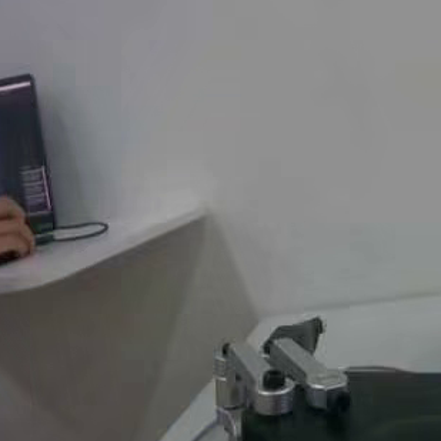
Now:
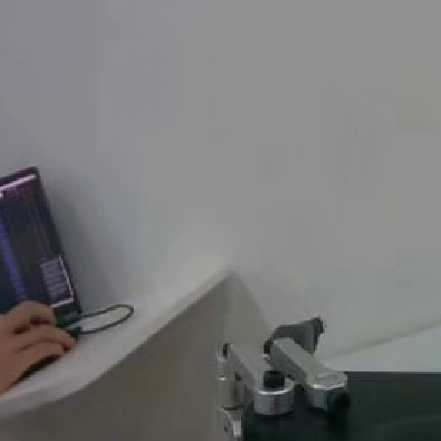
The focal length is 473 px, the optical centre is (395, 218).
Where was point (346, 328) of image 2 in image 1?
[312, 286]
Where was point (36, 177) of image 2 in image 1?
[30, 85]
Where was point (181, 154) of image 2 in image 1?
[181, 88]
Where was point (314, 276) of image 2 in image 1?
[290, 229]
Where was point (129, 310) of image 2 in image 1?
[103, 227]
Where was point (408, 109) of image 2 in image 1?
[409, 83]
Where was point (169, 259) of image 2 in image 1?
[151, 188]
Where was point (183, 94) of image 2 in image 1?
[192, 29]
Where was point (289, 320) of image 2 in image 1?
[258, 268]
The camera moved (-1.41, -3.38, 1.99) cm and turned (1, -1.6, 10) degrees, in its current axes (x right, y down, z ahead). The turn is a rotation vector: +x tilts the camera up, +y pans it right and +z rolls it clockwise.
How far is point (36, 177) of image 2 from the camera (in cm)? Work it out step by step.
In image 1: (30, 85)
Lens distortion: too large to triangulate
Depth by eye ~ 77.2 cm
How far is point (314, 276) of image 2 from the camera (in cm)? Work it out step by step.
In image 1: (290, 229)
Lens distortion: small
Without the rotation = (290, 229) rotated by (-1, 1.6, -10) degrees = (308, 254)
Disparity in y = 254 - 276 = -22 px
Pixels from centre = 254 - 218 = 36 px
Depth = (focal length * move down - pixels from centre * move ahead) / disparity = (473 * (-3.38) - 36 * 1.99) / (-22) = (-1598.74 - 71.64) / (-22) = -1670.38 / (-22) = 75.9 cm
